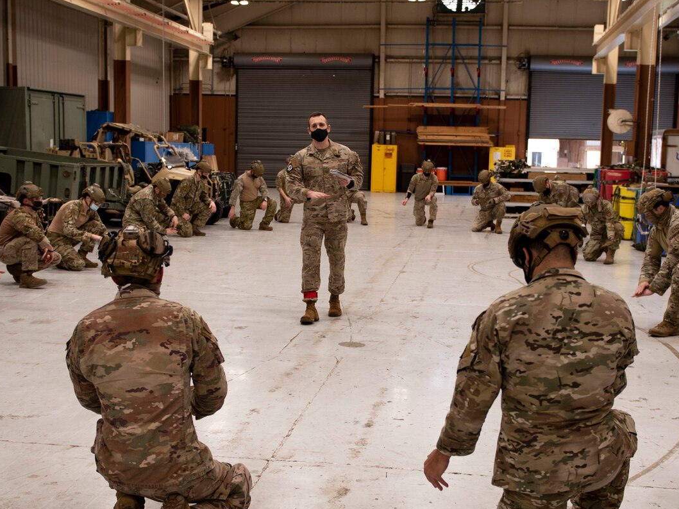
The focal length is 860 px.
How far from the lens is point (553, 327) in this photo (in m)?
2.76

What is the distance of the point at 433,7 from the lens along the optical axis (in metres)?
30.0

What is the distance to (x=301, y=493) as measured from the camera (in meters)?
3.91

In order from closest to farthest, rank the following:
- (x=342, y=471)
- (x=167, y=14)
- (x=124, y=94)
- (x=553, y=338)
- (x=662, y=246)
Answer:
(x=553, y=338)
(x=342, y=471)
(x=662, y=246)
(x=124, y=94)
(x=167, y=14)

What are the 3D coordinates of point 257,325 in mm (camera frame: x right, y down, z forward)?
(-721, 625, 7553)

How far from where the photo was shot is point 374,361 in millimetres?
6360

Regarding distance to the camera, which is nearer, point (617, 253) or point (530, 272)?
point (530, 272)

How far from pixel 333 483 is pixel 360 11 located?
28.0 meters

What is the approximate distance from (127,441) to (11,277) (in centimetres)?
767

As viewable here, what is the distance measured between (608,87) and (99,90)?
14617mm

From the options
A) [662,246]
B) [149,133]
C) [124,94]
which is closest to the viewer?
[662,246]

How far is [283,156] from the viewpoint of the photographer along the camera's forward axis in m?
31.1

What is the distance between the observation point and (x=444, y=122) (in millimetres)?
30371

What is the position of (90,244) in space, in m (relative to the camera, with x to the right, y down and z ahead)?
(-3.25, -0.13, 11.25)

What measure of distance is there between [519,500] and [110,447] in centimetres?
150

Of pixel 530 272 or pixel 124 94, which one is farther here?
pixel 124 94

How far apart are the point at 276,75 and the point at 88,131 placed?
10.0 meters

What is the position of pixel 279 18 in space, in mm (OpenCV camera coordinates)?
(-2129, -8312, 30687)

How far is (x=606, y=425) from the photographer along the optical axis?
2875mm

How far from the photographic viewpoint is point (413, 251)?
13117mm

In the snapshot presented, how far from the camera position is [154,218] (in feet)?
42.5

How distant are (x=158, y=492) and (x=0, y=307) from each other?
5.65 meters

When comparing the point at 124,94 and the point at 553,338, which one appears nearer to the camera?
the point at 553,338
